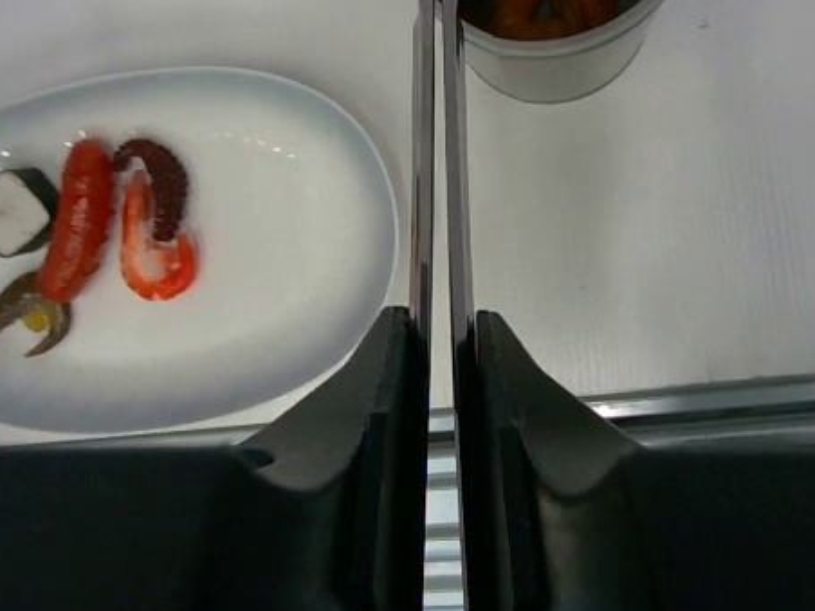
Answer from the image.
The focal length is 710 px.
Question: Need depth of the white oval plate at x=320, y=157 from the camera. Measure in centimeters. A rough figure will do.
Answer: About 38 cm.

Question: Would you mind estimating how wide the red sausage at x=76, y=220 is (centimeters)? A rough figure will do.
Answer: About 3 cm.

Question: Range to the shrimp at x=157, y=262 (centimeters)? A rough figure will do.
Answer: About 40 cm.

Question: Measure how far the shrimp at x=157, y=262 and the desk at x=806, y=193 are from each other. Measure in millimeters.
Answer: About 354 mm.

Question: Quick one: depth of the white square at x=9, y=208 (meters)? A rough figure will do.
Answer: About 0.39 m.

